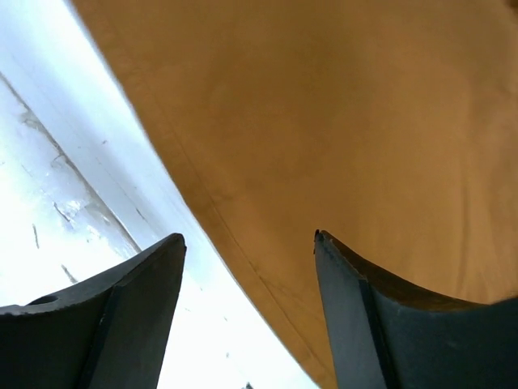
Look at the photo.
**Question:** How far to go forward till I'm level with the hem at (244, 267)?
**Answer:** 0.038 m.

